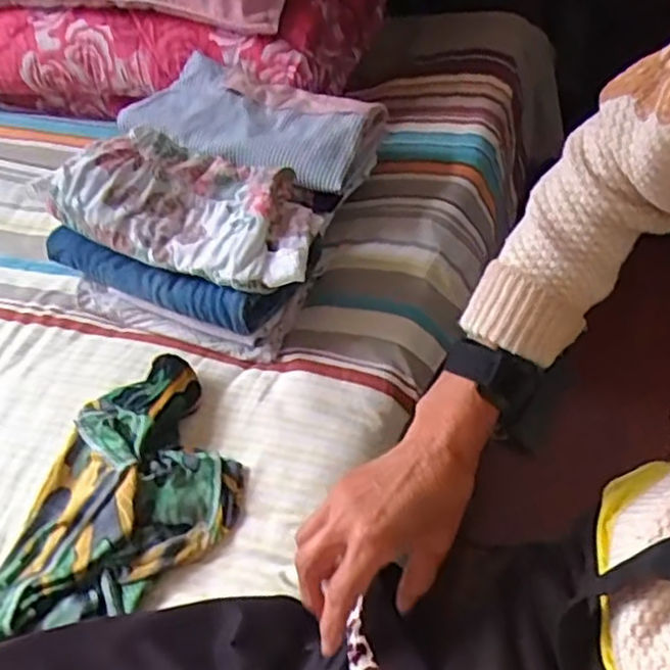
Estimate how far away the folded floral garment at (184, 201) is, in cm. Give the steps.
Opposite edges: (53, 173), (311, 247)
Actual size ≈ 27.6 cm
Size in the image = √((311 − 53)² + (247 − 173)²) = 268 px
Focal length ≈ 700 px
Distance from the camera = focal length × actual size ÷ size in the image = 700 × 27.6 ÷ 268 = 72.1 cm
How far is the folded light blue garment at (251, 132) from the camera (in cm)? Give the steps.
Opposite edges: (127, 106), (368, 174)
Actual size ≈ 30.0 cm
Size in the image = √((368 − 127)² + (174 − 106)²) = 250 px
Distance from the camera = focal length × actual size ÷ size in the image = 700 × 30.0 ÷ 250 = 84.0 cm
